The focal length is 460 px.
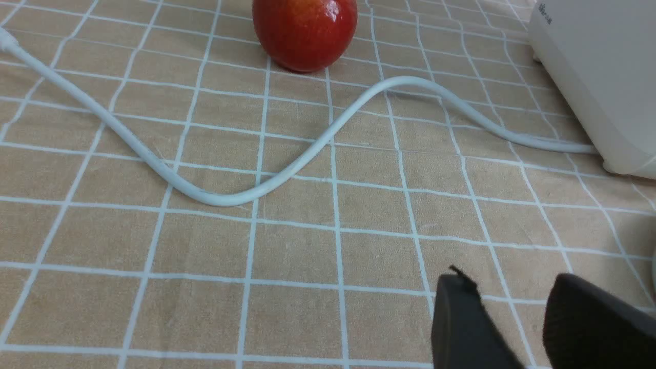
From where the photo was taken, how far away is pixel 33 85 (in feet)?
0.91

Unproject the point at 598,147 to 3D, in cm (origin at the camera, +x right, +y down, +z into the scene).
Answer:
(20.1, -3.2, 35.0)

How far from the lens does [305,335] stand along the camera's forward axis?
21.3 cm

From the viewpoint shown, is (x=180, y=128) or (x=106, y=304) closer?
(x=106, y=304)

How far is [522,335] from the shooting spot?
23.4 centimetres

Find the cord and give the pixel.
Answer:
(286, 173)

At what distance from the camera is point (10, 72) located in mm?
282

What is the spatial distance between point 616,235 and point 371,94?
188mm

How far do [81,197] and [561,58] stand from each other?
15.29 inches

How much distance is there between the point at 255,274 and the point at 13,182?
5.04 inches

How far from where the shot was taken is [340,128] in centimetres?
31.6

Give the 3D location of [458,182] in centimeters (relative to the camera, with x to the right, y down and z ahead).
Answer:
(8.4, -0.5, 30.6)

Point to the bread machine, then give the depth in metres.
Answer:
(595, 77), 0.365 metres

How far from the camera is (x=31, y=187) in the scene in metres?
0.23

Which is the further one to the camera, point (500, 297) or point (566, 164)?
point (566, 164)

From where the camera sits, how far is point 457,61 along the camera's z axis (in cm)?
42.5

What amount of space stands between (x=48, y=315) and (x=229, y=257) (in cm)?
7.9

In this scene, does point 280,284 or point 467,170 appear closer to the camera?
point 280,284

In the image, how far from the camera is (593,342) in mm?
95
